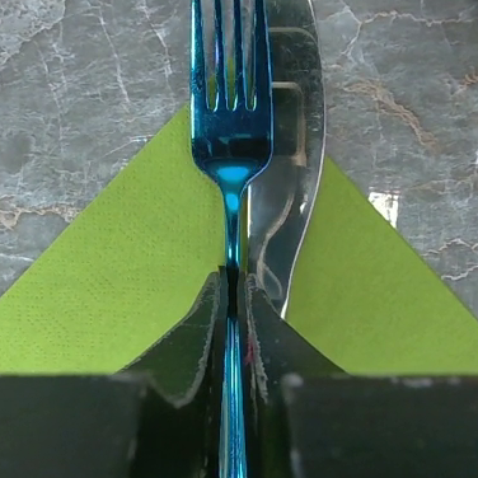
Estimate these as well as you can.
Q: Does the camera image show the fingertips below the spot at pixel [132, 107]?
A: yes
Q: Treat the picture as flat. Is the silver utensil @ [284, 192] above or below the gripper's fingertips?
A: above
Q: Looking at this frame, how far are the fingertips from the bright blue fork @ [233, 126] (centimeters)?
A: 4.7 centimeters
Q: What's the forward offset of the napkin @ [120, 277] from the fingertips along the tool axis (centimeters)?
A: 1.0 centimeters
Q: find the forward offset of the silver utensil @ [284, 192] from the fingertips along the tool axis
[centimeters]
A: 2.2 centimeters
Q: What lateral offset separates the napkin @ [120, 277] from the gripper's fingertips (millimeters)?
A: 38 millimeters to the left
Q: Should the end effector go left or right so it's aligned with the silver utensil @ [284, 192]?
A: right
